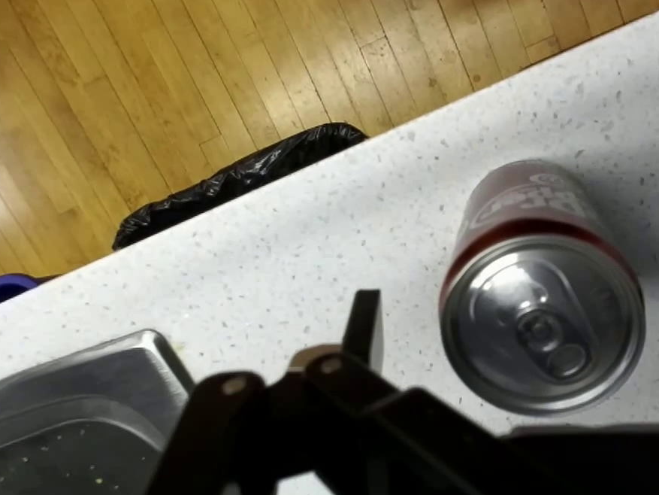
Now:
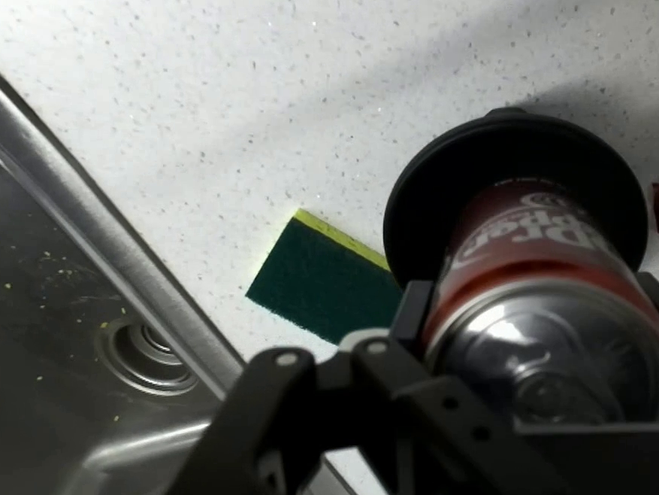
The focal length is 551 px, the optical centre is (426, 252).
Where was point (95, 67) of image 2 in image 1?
hidden
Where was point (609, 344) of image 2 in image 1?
moved
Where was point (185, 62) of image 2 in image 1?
hidden
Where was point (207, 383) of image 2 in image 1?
out of view
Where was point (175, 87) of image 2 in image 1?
hidden
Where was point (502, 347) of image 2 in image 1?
moved
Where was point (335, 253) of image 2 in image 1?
out of view
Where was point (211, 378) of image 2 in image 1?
out of view
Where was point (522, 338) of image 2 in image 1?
moved
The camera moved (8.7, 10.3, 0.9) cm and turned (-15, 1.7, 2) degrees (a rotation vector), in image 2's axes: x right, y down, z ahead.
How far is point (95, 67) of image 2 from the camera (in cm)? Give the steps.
In image 1: hidden, so can't triangulate
Depth by eye ~ 29.4 cm
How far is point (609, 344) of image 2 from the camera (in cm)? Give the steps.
In image 1: it moved, so can't triangulate
Depth by eye ~ 12.2 cm
